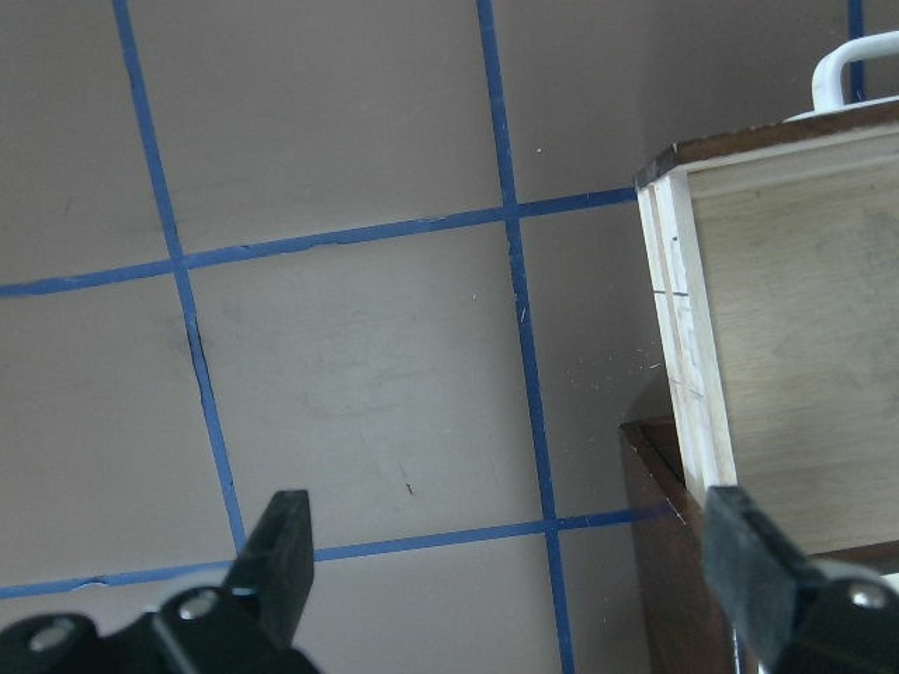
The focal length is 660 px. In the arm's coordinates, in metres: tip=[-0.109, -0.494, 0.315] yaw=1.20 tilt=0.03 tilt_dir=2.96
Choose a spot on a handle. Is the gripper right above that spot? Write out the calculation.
Handle: pixel (875, 45)
Going straight down, the gripper lands at: (489, 311)
Error right in the image ≈ 0.174 m
Error up in the image ≈ 0.141 m
Image right, in the arm's axes = (cos(yaw), sin(yaw)) = (cos(1.20), sin(1.20)) = (0.362, 0.932)
Image up, in the arm's axes = (-sin(yaw), cos(yaw)) = (-0.932, 0.362)
Move = error right × image right + error up × image up = 0.174 × (0.362, 0.932) + 0.141 × (-0.932, 0.362) = (-0.068, 0.213) m
Goal = tip + move = (-0.109, -0.494) + (-0.068, 0.213) = (-0.177, -0.281) m
Distance to move = √((-0.068)² + 0.213²) = 0.224 m
Lined up (within 0.02 m)? 0.224 ≥ 0.02, so no
